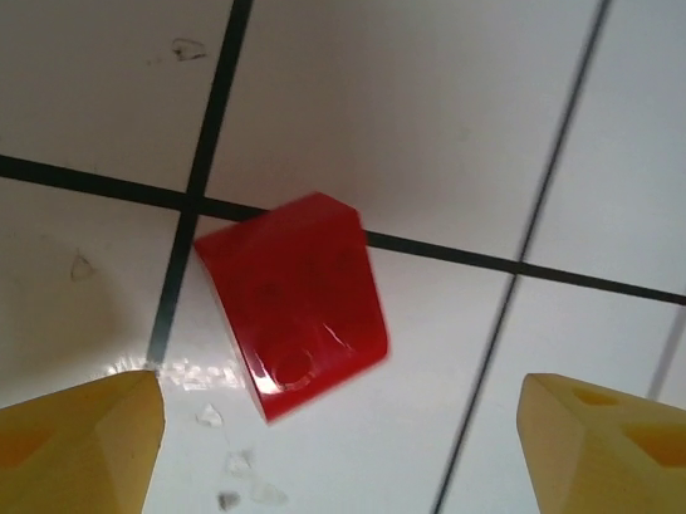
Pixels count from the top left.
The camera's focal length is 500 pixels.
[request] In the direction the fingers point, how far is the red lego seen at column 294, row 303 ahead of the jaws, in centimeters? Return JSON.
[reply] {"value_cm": 1.1}
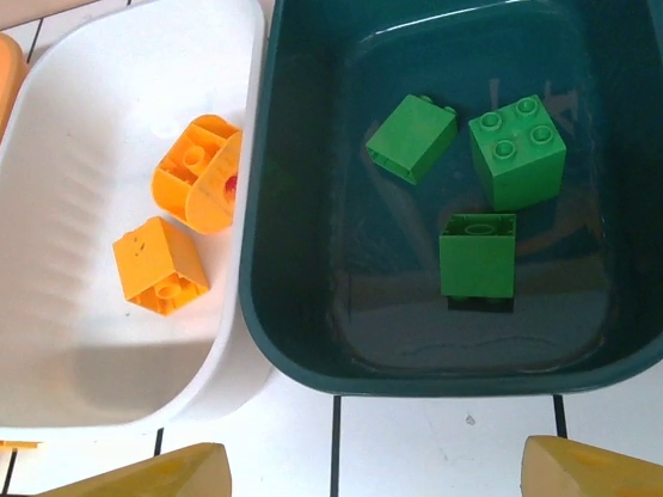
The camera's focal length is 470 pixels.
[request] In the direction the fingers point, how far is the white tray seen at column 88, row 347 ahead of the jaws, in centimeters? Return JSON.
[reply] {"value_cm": 16.6}
